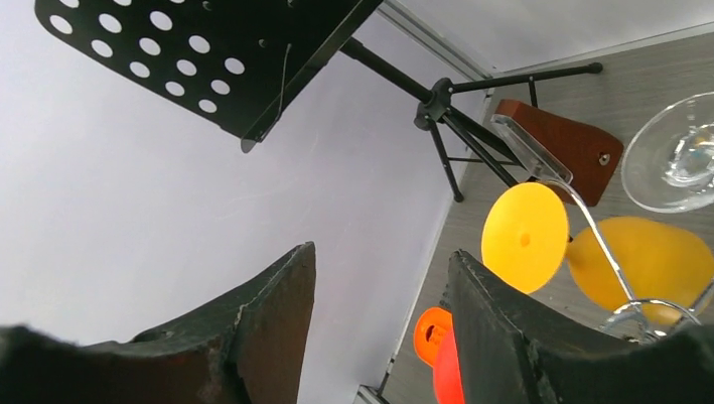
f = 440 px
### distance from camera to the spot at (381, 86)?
about 34.7in

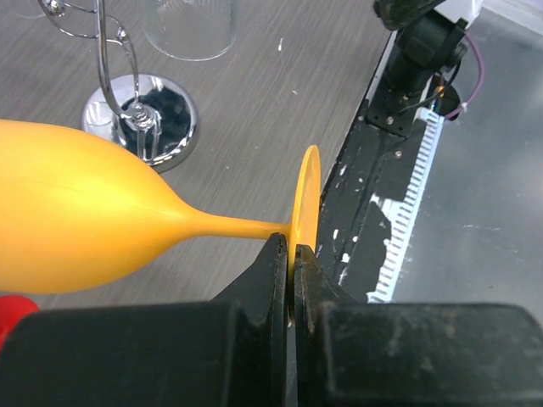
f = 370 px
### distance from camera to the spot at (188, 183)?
about 19.0in

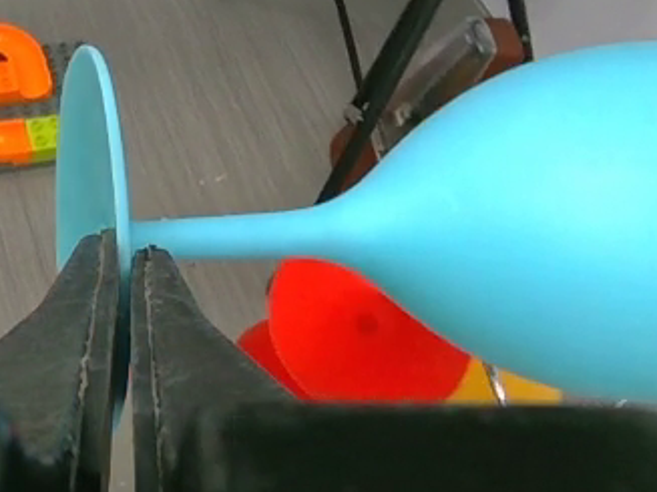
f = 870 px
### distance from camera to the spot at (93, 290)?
about 4.5in

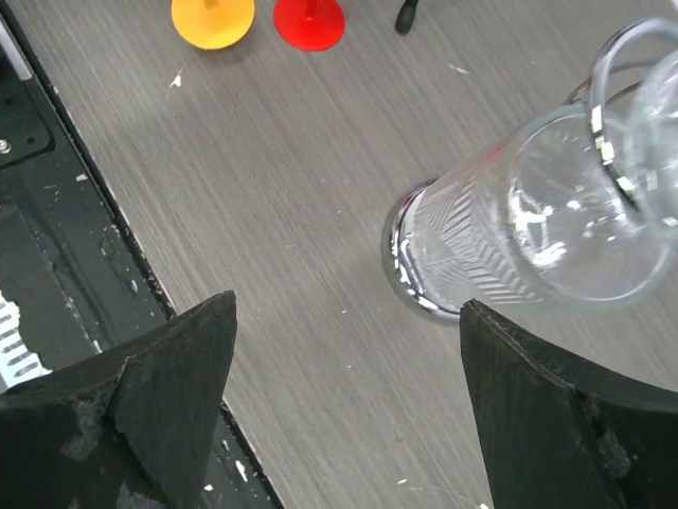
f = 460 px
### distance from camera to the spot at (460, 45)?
about 19.8in

